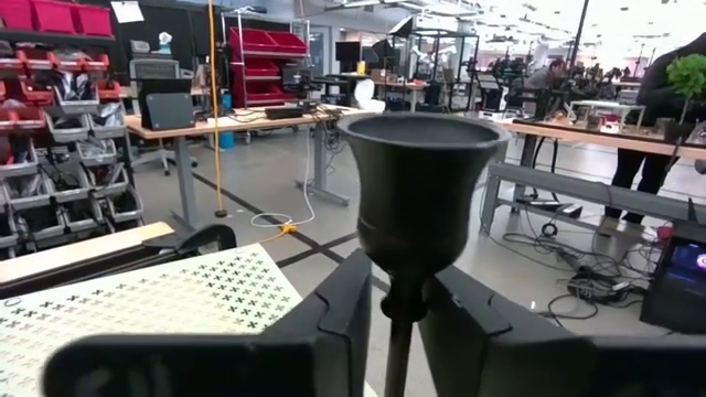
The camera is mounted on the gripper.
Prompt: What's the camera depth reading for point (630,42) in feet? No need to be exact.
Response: Approximately 14 ft

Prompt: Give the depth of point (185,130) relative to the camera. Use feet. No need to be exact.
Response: Approximately 6 ft

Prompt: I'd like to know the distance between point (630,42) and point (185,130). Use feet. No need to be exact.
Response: Approximately 16 ft

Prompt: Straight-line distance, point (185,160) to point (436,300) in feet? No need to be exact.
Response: Approximately 8 ft

